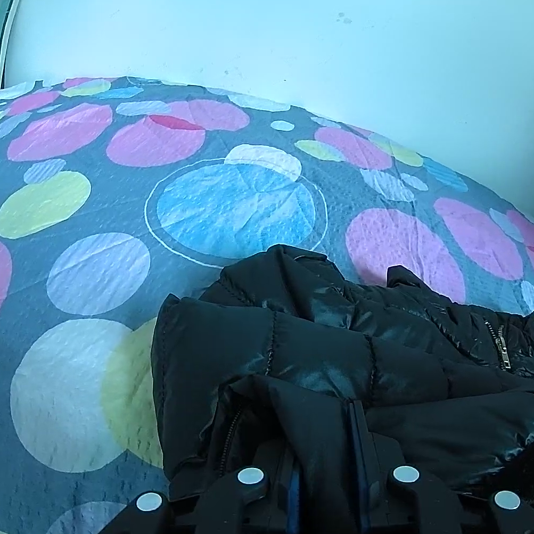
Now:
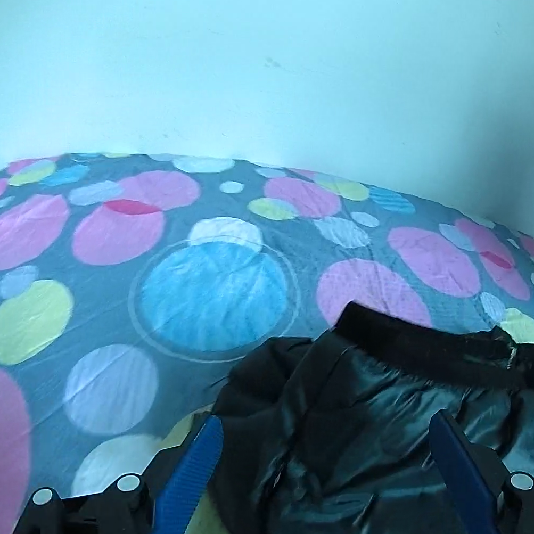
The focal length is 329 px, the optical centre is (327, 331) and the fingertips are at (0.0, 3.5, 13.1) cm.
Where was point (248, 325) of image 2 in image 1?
[263, 241]
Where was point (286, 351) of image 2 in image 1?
[293, 259]
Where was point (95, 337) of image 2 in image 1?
[100, 224]
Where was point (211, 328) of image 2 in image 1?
[222, 236]
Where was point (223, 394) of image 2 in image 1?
[208, 291]
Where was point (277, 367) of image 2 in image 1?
[278, 270]
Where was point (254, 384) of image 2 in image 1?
[247, 284]
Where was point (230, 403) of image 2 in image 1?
[212, 298]
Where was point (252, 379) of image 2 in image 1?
[247, 278]
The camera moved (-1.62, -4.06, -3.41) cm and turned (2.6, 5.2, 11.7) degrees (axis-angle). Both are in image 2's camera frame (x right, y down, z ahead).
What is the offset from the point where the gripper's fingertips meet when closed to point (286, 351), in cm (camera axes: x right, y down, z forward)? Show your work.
Match in image 1: (293, 259)
Lens distortion: small
Corrected for the turn = (293, 259) rotated by (-2.6, -5.2, -11.7) degrees = (250, 285)
Shift in y = 285 − 351 = -66 px
Pixels from centre = 285 − 331 = -46 px
Depth = (focal length × move down − pixels from centre × move ahead) ÷ shift = (329 × (-4.06) − (-46) × (-3.41)) ÷ (-66) = (-1335.74 − 156.86) ÷ (-66) = -1492.6 ÷ (-66) = 22.6 cm
Right of the camera = (x − centre x) × depth ÷ focal length = (286 − 327) × 22.6 ÷ 329 = -2.8 cm
Down from the camera = (y − centre y) × depth ÷ focal length = (351 − 331) × 22.6 ÷ 329 = 1.4 cm
Offset = (right, down, depth) − fingertips = (-2.8, 1.4, 22.6) − (0.0, 3.5, 13.1) = (-2.8, -2.1, 9.5) cm
If I closed now, would that point be between the fingertips? no
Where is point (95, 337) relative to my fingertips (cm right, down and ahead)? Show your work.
Match in image 1: (100, 224)
Lens distortion: too large to triangulate
Depth ≈ 22.2 cm
Right of the camera ≈ -19.1 cm
Down from the camera ≈ 0.5 cm
Offset = (right, down, depth) − fingertips = (-19.1, 0.5, 22.2) − (0.0, 3.5, 13.1) = (-19.1, -3.0, 9.1) cm
If I closed now, would that point be between the fingertips? no
